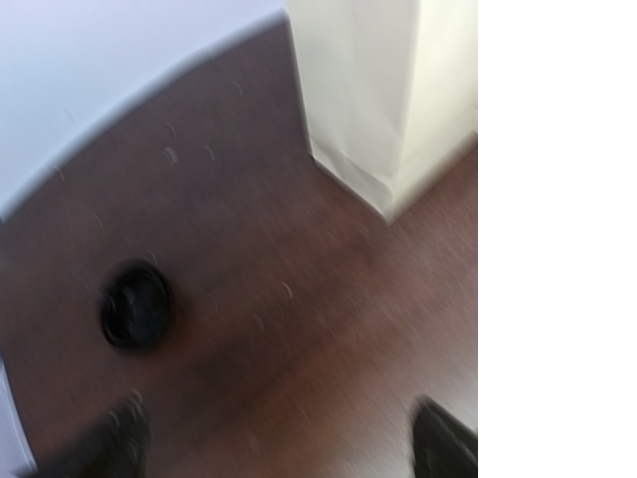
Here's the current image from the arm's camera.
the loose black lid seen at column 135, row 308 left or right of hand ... left
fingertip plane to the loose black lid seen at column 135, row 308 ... 20.3 cm
